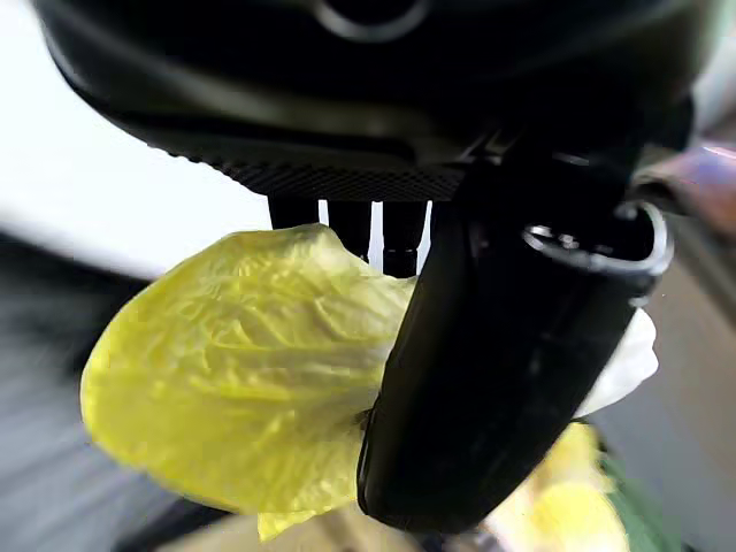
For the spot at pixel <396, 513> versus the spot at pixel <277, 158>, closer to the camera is the spot at pixel <277, 158>.
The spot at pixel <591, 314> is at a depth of 4.9 centimeters.
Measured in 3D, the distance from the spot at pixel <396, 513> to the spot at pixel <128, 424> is 9.4 centimeters.
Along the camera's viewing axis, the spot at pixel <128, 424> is 11.7 centimeters out.
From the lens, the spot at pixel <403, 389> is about 7.0 centimeters away.
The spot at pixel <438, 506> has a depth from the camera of 7.8 centimeters.
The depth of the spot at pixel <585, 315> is 4.9 centimeters.
